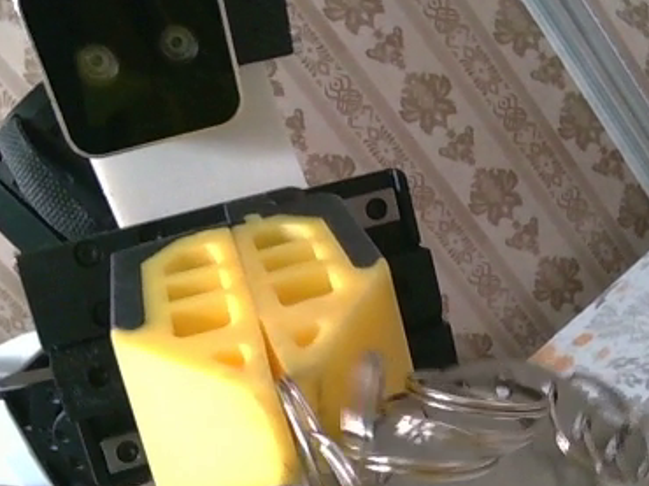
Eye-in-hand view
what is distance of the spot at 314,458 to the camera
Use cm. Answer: 9.7 cm.
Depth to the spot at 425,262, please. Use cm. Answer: 18.6 cm.
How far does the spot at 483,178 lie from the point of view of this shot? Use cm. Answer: 80.0 cm.
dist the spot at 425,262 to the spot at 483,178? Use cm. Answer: 63.9 cm.
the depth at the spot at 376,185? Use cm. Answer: 18.7 cm.
